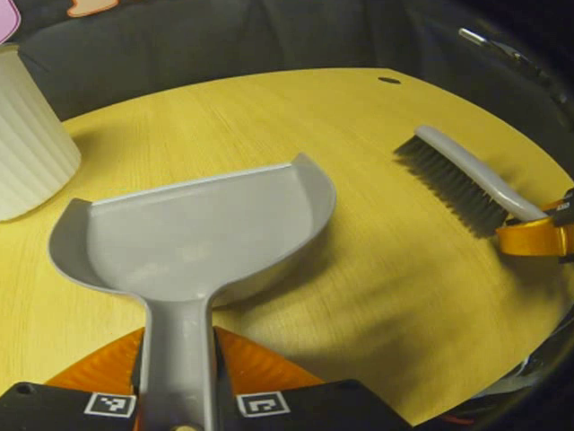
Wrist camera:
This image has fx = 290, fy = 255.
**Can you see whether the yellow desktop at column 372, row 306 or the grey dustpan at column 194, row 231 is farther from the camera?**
grey dustpan

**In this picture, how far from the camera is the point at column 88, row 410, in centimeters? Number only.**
4.6

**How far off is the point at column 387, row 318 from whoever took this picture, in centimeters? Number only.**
17.4

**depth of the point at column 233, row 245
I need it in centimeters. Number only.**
20.1

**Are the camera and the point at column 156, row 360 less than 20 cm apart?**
Yes.

